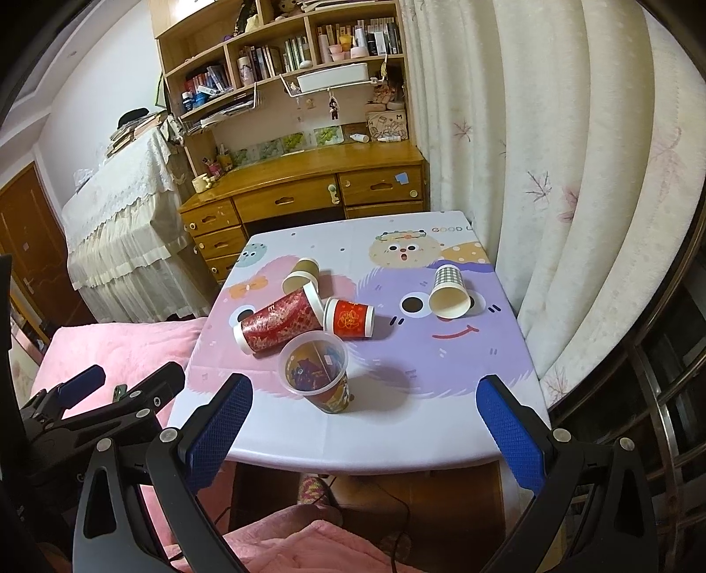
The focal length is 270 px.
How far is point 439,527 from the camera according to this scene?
73.3cm

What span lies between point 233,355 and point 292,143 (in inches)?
59.63

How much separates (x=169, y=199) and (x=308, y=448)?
1.603 metres

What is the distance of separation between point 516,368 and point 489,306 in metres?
0.161

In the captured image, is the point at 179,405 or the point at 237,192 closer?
the point at 179,405

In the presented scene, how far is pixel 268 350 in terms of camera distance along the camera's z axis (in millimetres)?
521

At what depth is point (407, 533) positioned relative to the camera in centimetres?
73.5

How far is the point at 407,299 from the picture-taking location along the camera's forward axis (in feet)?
1.934

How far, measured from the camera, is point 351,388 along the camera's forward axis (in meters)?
0.458

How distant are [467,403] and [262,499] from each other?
0.980m

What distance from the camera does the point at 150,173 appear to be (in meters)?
1.072

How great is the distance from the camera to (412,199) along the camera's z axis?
121.3 cm

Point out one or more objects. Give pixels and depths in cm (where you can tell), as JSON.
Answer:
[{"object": "tall red patterned cup", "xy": [280, 324], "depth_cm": 50.4}, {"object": "short red cup", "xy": [351, 318], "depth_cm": 50.4}, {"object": "brown cup", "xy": [302, 273], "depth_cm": 60.2}, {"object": "checked cup", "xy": [448, 289], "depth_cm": 52.8}, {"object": "cartoon cloth", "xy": [397, 423], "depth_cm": 40.8}, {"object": "clear plastic cup", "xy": [318, 375]}]

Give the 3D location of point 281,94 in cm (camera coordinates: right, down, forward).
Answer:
(-48.9, -125.9, 125.1)

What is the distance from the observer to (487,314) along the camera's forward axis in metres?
0.542

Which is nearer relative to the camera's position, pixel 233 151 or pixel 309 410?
pixel 309 410

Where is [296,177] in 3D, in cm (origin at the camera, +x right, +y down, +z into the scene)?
(-30.1, -57.0, 113.9)

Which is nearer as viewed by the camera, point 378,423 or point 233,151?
point 378,423
